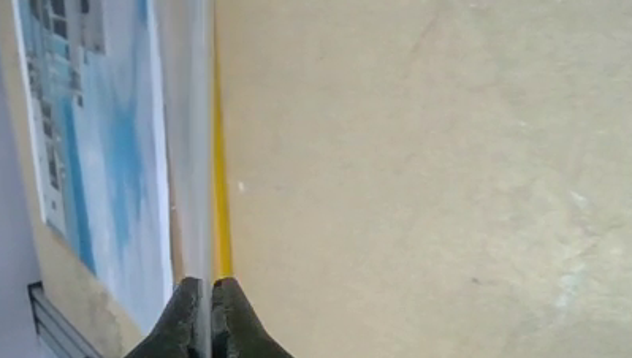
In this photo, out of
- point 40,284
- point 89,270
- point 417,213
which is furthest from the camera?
point 40,284

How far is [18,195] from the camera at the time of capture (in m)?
0.787

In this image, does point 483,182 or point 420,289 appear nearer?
point 483,182

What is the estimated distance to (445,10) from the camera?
0.239 m

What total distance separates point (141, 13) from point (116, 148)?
0.116m

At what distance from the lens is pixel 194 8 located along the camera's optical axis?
36.0cm

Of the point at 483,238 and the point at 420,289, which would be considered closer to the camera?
the point at 483,238

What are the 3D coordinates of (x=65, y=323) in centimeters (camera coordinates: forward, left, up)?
(73.6, 28.1, -16.3)

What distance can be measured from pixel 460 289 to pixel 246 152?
5.52 inches

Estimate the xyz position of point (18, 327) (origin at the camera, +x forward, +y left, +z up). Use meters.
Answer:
(0.820, 0.377, -0.187)

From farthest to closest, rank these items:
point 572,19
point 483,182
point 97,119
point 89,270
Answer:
point 89,270
point 97,119
point 483,182
point 572,19

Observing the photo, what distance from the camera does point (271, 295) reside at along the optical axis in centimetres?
36.5

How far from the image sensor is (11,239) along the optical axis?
2.602 ft

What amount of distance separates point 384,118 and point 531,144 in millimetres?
63

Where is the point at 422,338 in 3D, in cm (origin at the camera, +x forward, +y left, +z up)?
(27.9, -4.1, -6.4)

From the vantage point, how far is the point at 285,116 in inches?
12.62

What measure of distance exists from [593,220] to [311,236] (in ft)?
0.462

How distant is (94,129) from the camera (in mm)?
512

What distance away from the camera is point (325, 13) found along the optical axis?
0.285 meters

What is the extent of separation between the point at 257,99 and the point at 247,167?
0.039 meters

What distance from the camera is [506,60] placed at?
0.736 ft

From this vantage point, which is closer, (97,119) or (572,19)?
(572,19)

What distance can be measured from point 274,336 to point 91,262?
28.4 cm
